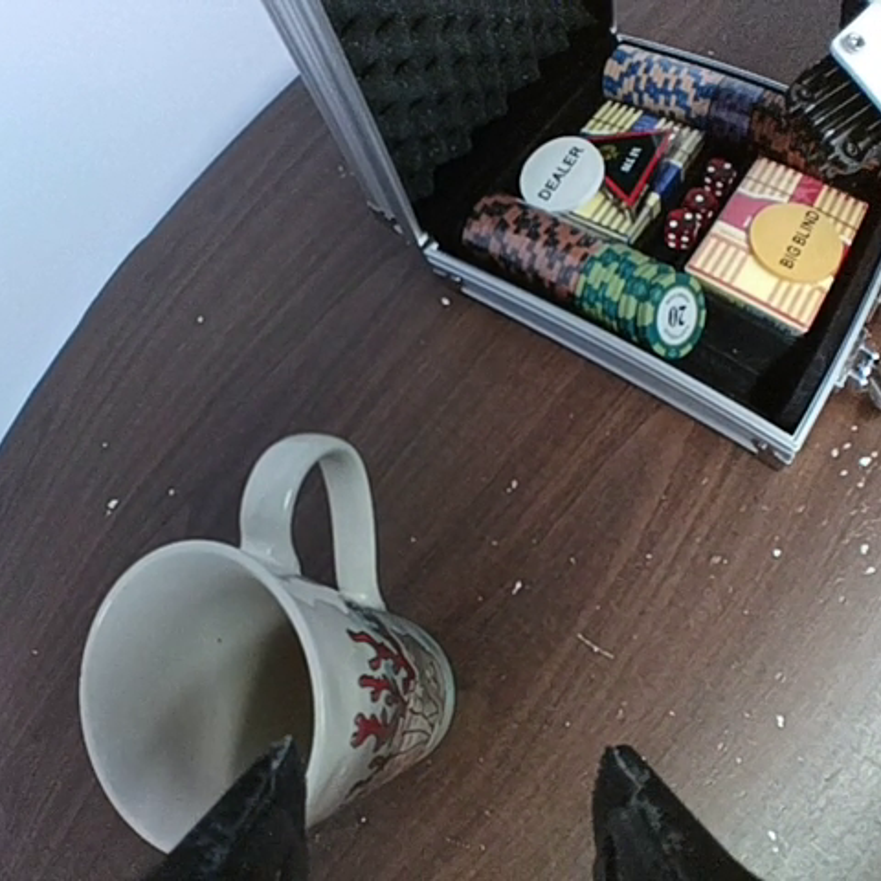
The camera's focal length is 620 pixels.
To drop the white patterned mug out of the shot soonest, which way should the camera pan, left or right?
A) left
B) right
B

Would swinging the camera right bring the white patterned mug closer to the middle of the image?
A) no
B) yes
A

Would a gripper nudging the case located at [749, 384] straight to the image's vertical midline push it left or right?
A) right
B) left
B

